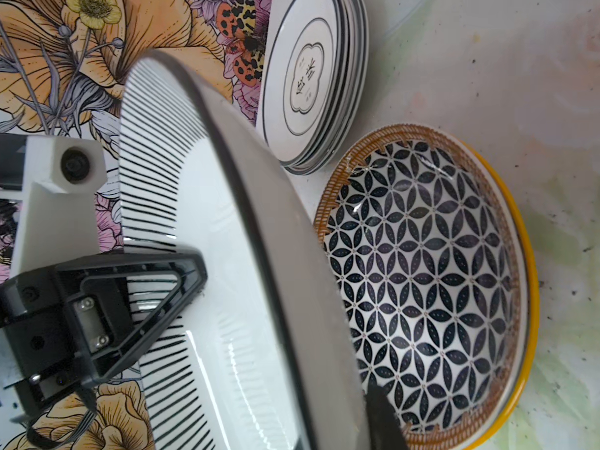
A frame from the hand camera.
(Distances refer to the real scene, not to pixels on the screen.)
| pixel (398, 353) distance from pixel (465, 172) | 14 cm |
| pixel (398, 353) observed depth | 25 cm |
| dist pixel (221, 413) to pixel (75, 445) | 63 cm |
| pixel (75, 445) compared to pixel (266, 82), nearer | pixel (266, 82) |
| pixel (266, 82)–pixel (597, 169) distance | 38 cm |
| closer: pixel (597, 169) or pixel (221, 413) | pixel (597, 169) |
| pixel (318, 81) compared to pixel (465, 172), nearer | pixel (465, 172) |
